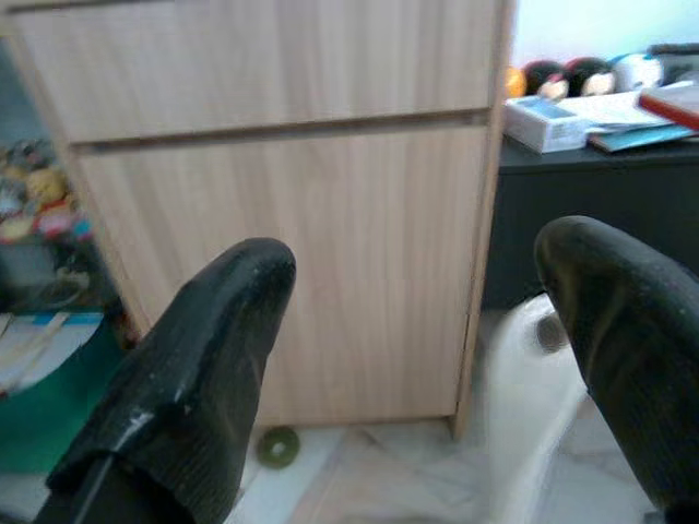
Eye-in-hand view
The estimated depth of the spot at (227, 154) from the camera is 0.593 meters.
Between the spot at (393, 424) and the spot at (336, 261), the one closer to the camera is the spot at (336, 261).
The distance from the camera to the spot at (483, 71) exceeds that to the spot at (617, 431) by 0.467 meters.
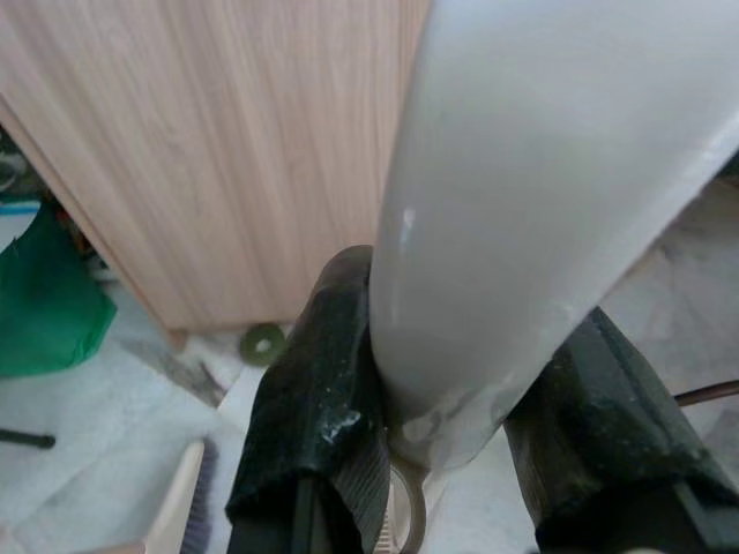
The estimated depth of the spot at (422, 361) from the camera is 0.061 meters.
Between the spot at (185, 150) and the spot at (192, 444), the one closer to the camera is the spot at (185, 150).
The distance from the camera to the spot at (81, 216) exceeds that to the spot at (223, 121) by 0.104 meters.
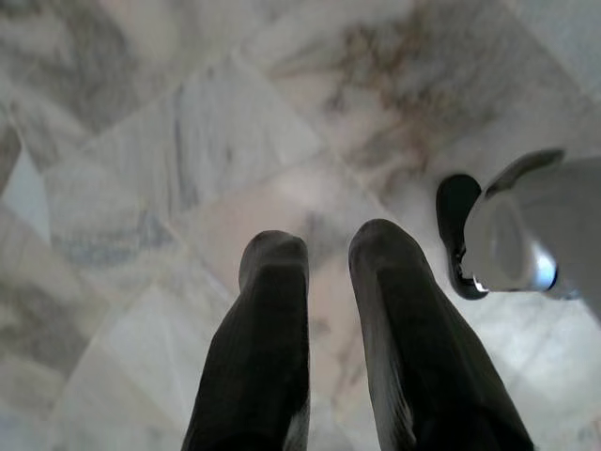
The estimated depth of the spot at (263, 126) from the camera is 0.645 meters.
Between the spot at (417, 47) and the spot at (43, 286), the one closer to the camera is the spot at (417, 47).
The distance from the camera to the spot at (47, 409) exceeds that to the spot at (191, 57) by 0.247 meters.
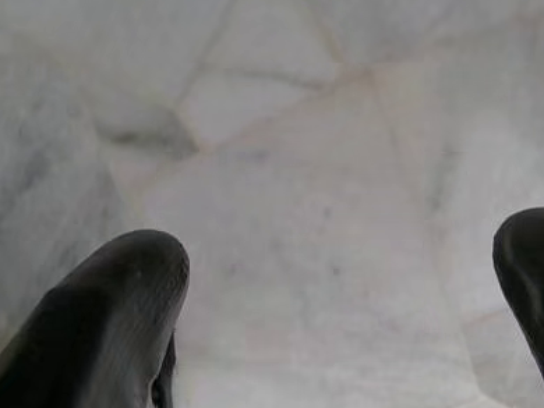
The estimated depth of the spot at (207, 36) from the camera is 0.676 meters.
